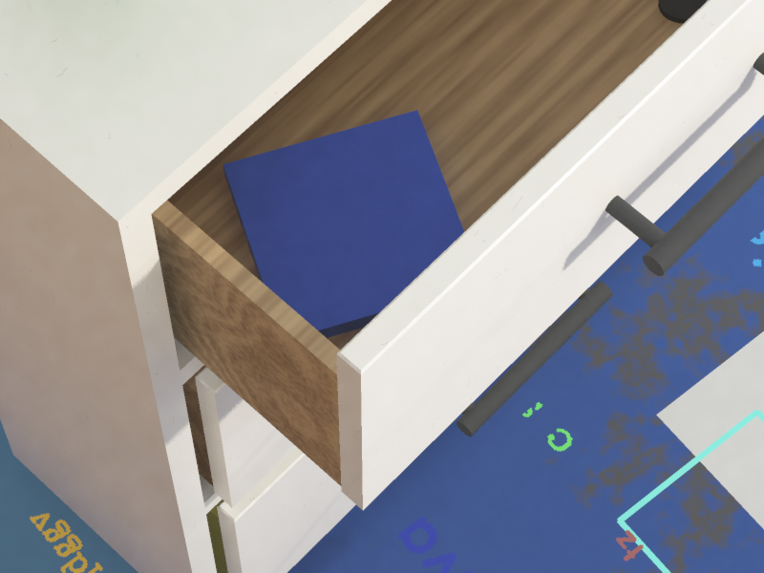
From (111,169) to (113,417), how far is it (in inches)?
9.36

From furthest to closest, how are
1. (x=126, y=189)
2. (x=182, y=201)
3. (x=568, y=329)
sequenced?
(x=568, y=329), (x=182, y=201), (x=126, y=189)

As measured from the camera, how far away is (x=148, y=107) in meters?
0.849

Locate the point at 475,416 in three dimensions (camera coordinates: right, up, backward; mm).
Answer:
(49, -68, -1213)

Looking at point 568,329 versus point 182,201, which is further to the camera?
point 568,329

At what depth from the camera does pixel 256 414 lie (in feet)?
3.423

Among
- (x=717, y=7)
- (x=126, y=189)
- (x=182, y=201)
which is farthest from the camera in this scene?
(x=182, y=201)

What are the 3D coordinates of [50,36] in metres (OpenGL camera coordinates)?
(-0.123, 0.093, -0.863)

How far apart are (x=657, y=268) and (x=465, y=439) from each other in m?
0.405

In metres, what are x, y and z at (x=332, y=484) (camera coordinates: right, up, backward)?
(-0.026, -0.103, -1.209)

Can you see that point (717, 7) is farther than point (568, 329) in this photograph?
No

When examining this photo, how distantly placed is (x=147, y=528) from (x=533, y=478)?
0.238m

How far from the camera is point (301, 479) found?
45.69 inches

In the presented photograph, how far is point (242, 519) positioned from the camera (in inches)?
44.43

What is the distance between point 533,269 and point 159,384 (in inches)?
6.62

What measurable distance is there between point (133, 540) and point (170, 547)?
62 mm

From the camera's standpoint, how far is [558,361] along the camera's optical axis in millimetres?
1325

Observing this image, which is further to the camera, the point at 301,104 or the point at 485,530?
the point at 485,530

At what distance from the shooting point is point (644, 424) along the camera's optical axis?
1308 mm

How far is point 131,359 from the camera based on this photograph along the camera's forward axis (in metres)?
0.952

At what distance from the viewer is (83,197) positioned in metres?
0.838

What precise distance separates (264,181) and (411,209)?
64mm

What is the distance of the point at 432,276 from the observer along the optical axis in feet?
2.748
